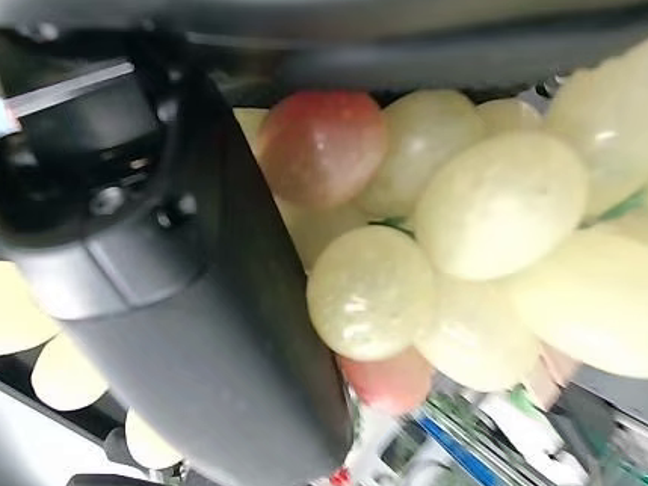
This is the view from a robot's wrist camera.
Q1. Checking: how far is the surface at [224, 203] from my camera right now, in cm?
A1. 6.3

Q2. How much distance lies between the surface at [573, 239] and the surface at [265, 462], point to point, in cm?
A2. 7.1

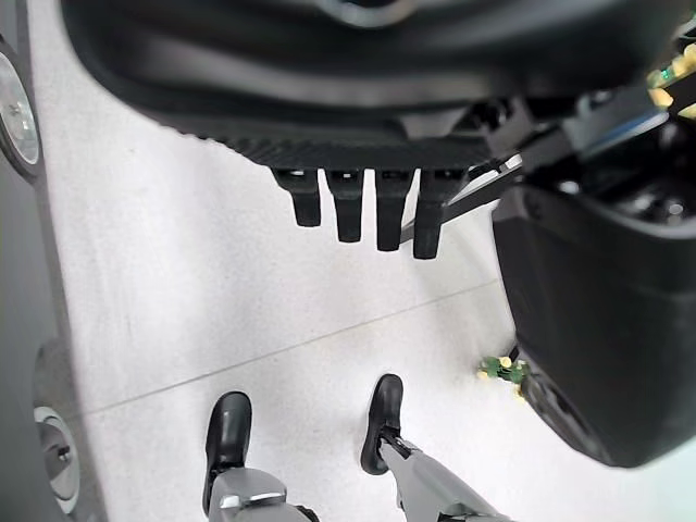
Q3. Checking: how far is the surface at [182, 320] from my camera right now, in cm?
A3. 56.6

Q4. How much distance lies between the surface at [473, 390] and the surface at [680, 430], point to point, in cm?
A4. 75.9

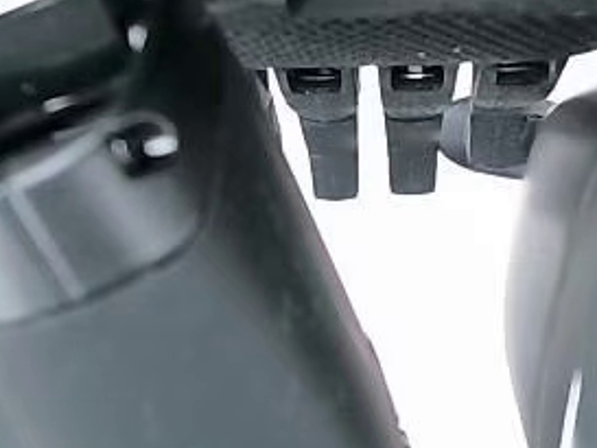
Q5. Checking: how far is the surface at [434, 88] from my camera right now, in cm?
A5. 13.1

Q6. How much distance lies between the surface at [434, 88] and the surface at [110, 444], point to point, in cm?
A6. 9.5

